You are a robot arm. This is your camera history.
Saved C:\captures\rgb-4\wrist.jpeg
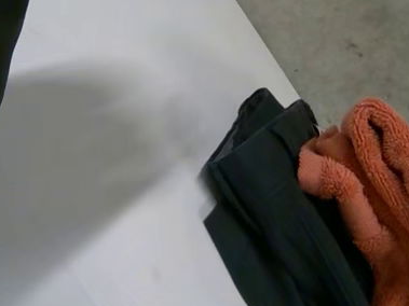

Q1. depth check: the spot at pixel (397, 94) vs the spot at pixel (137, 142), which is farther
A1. My answer is the spot at pixel (397, 94).

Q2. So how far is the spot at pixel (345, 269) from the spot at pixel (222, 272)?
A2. 76 millimeters

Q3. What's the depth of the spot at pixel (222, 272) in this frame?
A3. 267 millimeters, roughly.

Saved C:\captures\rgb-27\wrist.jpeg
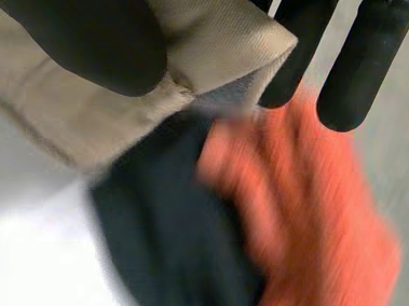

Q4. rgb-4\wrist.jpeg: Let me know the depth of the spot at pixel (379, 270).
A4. Its depth is about 287 millimeters.

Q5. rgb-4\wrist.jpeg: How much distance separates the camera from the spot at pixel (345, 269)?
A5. The spot at pixel (345, 269) sits about 268 millimeters away.

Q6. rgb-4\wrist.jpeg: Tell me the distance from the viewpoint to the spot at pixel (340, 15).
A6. Its depth is about 608 millimeters.

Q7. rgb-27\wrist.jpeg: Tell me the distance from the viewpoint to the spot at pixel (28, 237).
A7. The camera is 211 millimeters from the spot at pixel (28, 237).

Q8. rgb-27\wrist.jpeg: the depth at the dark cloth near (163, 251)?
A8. I'd say 253 millimeters.

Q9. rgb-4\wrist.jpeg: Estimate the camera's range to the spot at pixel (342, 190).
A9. It's 266 millimeters away.

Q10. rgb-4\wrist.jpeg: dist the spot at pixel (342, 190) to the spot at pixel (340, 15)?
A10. Somewhere around 426 millimeters.

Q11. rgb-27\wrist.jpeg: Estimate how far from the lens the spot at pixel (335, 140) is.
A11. The camera is 225 millimeters from the spot at pixel (335, 140).

